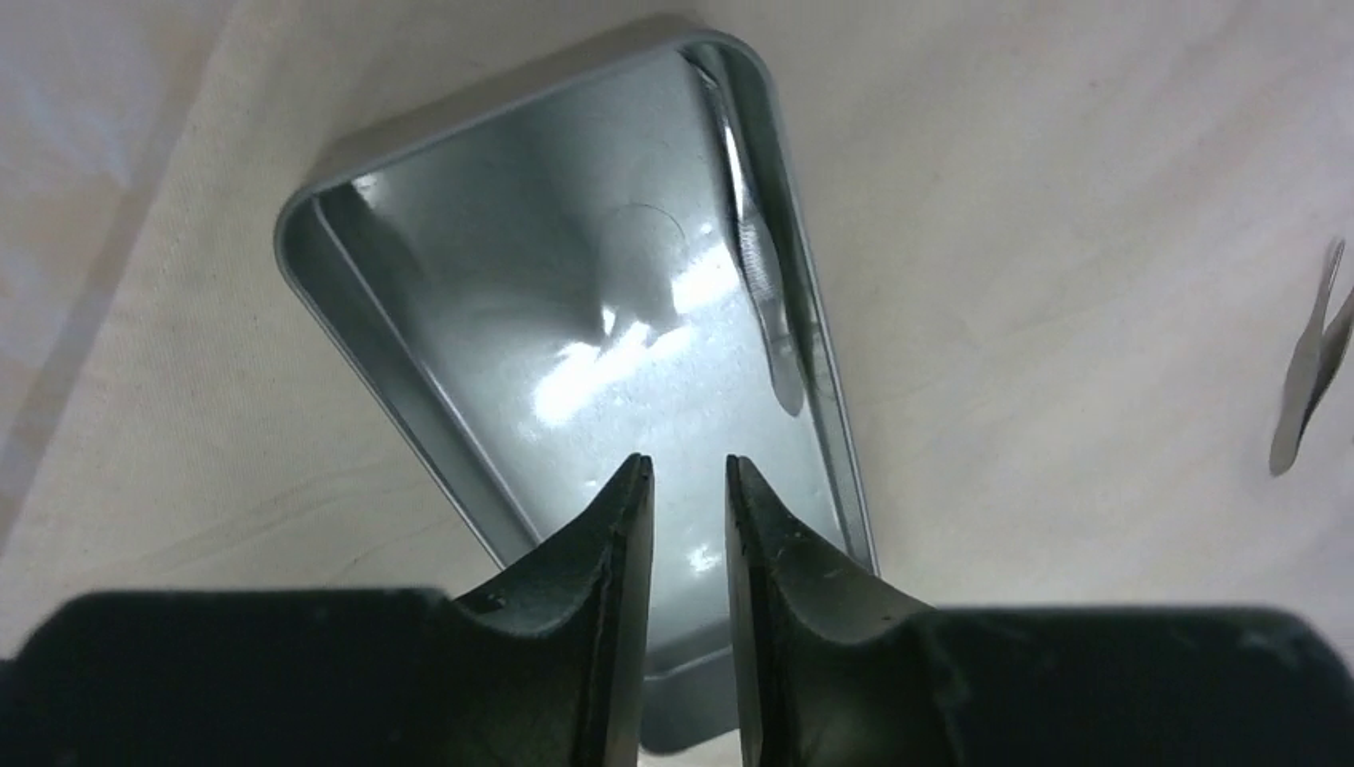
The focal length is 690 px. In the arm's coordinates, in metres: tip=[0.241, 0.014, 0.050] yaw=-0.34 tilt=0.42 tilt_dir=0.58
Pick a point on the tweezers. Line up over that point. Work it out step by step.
Tweezers: pixel (1322, 342)
Going straight down, the gripper lands at: (655, 395)
Offset right in the picture ≈ 0.224 m
Offset up in the picture ≈ -0.012 m (as if seen from straight overhead; perspective puts the point's pixel above the landing spot)
Picture right, in the arm's axes = (cos(yaw), sin(yaw)) = (cos(-0.34), sin(-0.34)) = (0.943, -0.333)
Picture up, in the arm's axes = (-sin(yaw), cos(yaw)) = (0.333, 0.943)
Move = offset right × picture right + offset up × picture up = 0.224 × (0.943, -0.333) + (-0.012) × (0.333, 0.943) = (0.207, -0.086) m
New position = tip + move = (0.241, 0.014) + (0.207, -0.086) = (0.448, -0.072) m
Distance to move = √(0.207² + (-0.086)²) = 0.224 m
Lined up before the move (within 0.02 m)? 0.224 ≥ 0.02, so no
